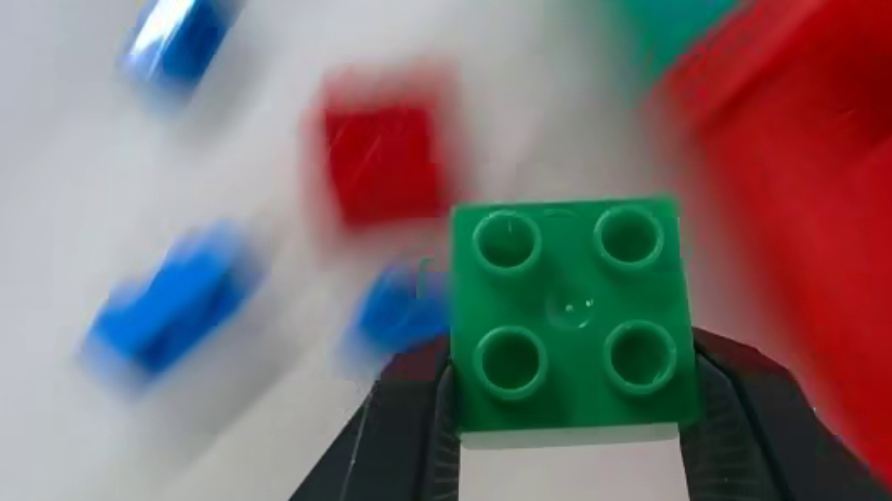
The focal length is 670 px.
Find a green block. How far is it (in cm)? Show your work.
Pixel: (576, 321)
Edge pixels: (451, 326), (689, 316)
Size in the image = sqrt((689 - 451)^2 + (326 - 316)^2) = 238 px
Physical size: about 3.1 cm
Distance = focal length * physical size / size in the image = 670 * 3.1 / 238 = 8.7 cm
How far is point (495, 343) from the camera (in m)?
0.085
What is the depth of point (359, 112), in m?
0.154
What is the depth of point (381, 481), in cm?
6.4
